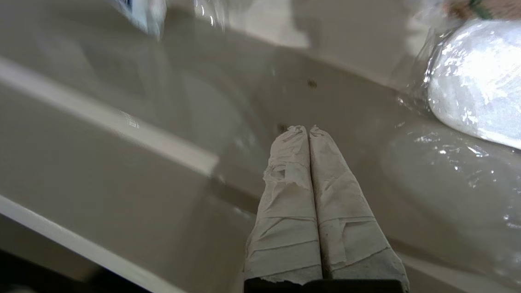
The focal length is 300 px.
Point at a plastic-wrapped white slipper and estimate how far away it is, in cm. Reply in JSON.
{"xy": [505, 80], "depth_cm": 17.8}
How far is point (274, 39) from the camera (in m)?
0.250
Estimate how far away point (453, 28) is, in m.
0.191
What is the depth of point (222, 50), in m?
0.232
